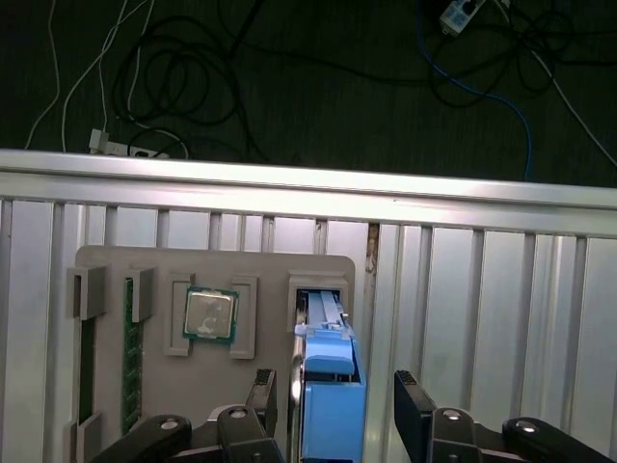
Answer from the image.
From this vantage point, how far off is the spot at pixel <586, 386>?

29.4 cm

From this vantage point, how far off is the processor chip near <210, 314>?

27.1 cm

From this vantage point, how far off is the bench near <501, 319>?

29.3 cm

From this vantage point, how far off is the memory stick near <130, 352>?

26.4 cm

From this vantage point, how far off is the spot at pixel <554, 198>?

28.8 cm

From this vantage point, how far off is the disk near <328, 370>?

12.9 cm

